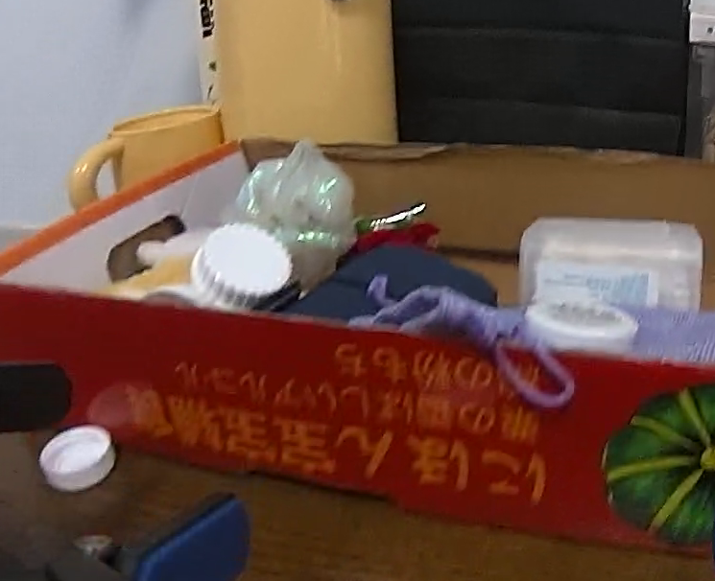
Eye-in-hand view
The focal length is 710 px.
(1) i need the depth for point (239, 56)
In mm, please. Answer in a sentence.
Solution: From the viewpoint of this photo, point (239, 56) is 514 mm away.
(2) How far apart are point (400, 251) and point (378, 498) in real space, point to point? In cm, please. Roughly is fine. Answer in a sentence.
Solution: The estimated distance from point (378, 498) to point (400, 251) is 14 cm.
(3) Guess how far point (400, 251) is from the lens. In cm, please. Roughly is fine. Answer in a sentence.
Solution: The distance between the lens and point (400, 251) is 34 cm.
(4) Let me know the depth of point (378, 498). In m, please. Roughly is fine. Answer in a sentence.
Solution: Along the camera's viewing axis, point (378, 498) is 0.24 m out.
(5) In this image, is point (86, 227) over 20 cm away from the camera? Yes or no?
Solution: Yes.
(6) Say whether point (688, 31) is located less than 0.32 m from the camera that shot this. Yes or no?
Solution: No.
